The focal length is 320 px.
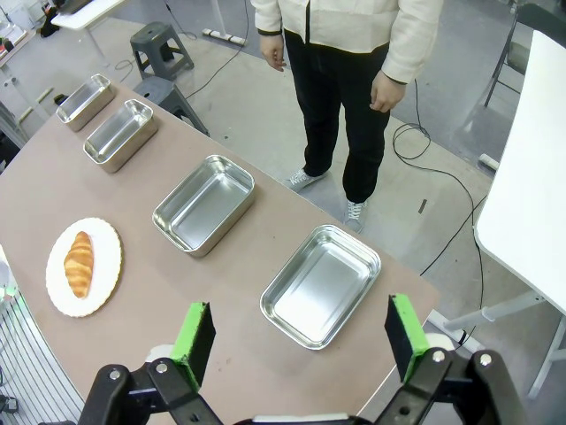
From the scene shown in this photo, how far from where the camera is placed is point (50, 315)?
55.4 centimetres

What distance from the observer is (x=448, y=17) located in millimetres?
2066

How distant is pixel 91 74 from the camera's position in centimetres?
246.8

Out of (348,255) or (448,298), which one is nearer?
(348,255)

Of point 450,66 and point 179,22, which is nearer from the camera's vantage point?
point 450,66

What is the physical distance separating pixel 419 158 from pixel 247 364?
61.04 inches

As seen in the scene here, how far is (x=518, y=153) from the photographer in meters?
0.612

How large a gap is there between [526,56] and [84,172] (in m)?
2.249

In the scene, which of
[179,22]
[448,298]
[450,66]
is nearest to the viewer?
[448,298]

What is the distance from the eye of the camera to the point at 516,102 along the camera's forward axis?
1.758 m

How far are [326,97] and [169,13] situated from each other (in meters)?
2.720

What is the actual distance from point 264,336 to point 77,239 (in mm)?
453

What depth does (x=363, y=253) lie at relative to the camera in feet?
1.659

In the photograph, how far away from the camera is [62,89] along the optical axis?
245.1cm

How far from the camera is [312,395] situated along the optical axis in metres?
0.458

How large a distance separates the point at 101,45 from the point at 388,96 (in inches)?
132.36

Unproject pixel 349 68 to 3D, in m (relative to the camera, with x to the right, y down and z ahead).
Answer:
(0.182, -0.413, 0.802)

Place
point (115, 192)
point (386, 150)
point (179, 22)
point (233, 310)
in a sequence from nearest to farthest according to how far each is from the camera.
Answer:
point (233, 310) < point (115, 192) < point (386, 150) < point (179, 22)

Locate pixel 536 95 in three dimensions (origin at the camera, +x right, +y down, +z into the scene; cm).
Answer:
(75.9, -37.1, 69.1)

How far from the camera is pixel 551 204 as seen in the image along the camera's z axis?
1.794 feet

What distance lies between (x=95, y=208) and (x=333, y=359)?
1.988ft

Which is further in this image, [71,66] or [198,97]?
[71,66]

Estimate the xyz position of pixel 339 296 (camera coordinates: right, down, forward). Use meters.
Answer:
(0.094, 0.131, 0.527)
